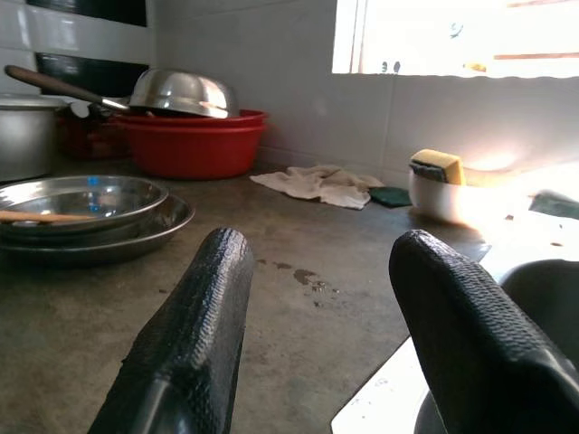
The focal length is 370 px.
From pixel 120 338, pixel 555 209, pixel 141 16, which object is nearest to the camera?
pixel 120 338

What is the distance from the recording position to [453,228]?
461 millimetres

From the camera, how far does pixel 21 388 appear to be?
0.618 feet

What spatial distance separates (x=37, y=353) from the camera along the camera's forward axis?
0.213 meters

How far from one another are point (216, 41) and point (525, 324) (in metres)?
0.932

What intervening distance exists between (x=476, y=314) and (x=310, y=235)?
1.161 feet

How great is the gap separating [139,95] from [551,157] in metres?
0.634

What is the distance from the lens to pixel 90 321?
24.3 centimetres

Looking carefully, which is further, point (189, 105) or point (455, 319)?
point (189, 105)

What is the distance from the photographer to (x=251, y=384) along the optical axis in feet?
0.654

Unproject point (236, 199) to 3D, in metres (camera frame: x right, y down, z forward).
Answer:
(-0.077, -0.019, 0.536)

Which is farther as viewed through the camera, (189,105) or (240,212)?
(189,105)

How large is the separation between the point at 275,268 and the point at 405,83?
0.434 metres

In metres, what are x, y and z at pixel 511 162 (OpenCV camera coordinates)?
(0.312, -0.071, 0.515)

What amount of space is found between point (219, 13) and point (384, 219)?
2.155 ft

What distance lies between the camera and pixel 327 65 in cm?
70.9

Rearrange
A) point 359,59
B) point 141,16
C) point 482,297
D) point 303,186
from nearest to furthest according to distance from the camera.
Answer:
point 482,297 < point 303,186 < point 359,59 < point 141,16

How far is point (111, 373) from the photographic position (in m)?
0.200

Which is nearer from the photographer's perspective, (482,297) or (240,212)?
(482,297)

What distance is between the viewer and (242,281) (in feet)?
0.282

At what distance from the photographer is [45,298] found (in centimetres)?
26.5

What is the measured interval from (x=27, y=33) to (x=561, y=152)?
1047 millimetres

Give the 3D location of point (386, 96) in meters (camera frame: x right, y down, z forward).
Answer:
(0.167, -0.201, 0.633)
